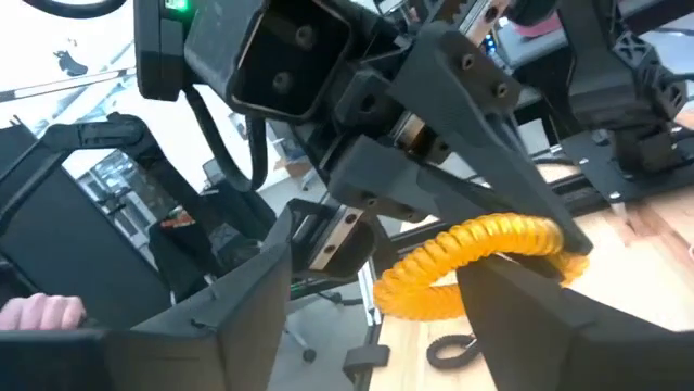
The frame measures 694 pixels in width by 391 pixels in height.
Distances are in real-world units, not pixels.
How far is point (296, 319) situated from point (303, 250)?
2.086 meters

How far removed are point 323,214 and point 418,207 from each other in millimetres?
59

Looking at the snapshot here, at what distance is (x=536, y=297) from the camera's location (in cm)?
7.1

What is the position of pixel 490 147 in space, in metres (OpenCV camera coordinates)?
(0.044, -0.015, 0.106)

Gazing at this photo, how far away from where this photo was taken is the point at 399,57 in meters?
0.136

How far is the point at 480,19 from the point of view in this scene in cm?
12.8

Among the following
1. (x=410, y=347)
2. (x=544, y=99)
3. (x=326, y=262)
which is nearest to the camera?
(x=326, y=262)

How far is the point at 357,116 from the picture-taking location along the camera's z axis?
0.136 m

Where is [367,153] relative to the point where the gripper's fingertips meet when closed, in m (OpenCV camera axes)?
(-0.002, -0.035, 0.020)

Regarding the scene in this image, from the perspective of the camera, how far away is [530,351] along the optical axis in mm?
72

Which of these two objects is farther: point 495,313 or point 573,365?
point 495,313

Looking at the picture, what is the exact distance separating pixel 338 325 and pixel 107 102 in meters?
3.896

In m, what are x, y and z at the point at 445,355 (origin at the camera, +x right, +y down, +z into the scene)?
(0.108, 0.167, 0.372)

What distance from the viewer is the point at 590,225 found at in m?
0.420

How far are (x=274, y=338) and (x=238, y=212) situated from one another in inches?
61.65

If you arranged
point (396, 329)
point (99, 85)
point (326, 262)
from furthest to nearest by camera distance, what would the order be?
point (99, 85) > point (396, 329) > point (326, 262)

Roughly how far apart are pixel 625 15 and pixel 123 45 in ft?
16.993

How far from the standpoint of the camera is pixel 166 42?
0.161 meters

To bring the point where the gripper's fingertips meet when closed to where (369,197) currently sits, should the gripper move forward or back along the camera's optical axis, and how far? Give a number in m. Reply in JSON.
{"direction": "forward", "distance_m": 0.033}

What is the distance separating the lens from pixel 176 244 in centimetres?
153.7

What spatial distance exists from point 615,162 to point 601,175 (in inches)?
1.03

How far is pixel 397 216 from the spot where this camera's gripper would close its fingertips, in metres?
0.049

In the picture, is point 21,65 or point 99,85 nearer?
point 21,65

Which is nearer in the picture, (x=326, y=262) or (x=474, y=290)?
(x=474, y=290)

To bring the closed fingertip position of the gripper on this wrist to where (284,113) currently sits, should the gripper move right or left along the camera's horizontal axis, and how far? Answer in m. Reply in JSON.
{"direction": "left", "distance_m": 0.034}

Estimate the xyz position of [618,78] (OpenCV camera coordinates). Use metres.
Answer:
(0.284, -0.123, 0.360)

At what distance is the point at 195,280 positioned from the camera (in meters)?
1.561
